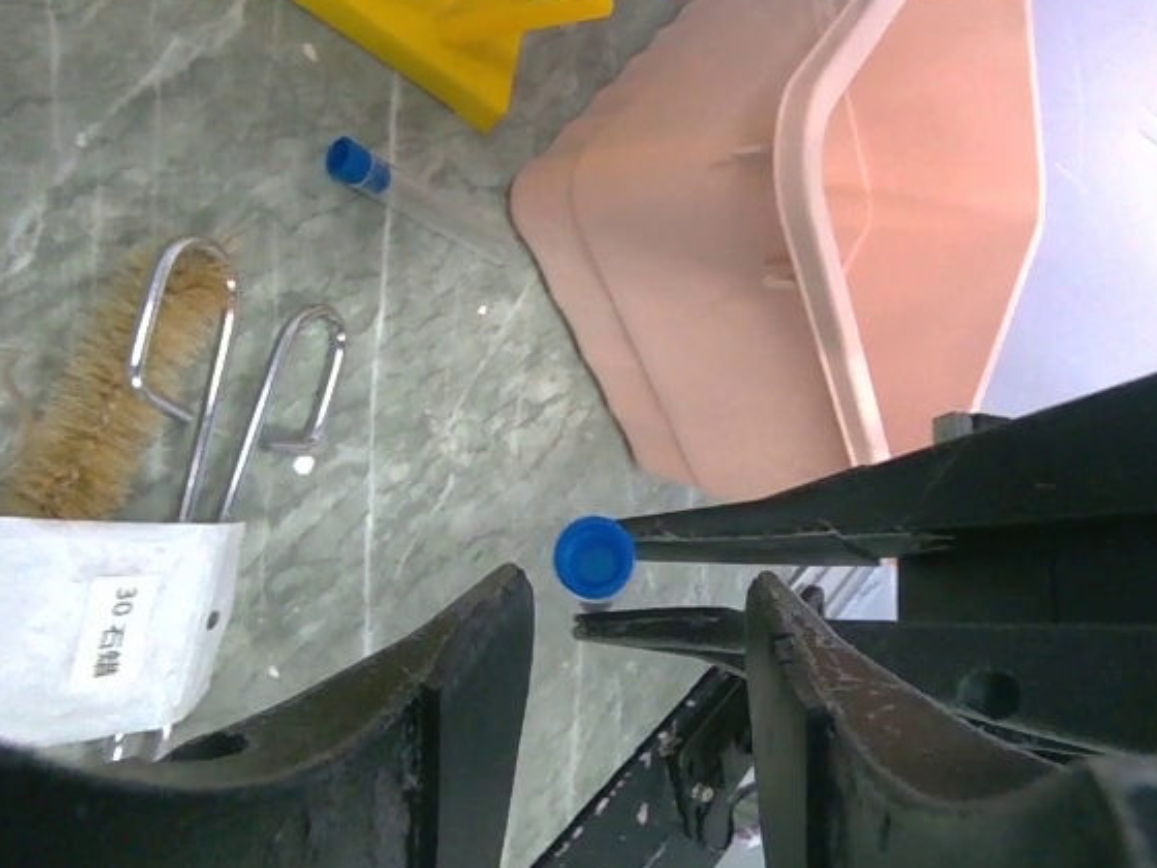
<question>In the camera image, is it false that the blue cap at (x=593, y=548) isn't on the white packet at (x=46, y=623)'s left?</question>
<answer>No</answer>
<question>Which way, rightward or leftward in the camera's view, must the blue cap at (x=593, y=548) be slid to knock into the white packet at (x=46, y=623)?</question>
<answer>Leftward</answer>
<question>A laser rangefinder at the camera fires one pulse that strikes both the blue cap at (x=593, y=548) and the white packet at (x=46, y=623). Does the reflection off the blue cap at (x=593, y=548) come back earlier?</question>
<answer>Yes</answer>
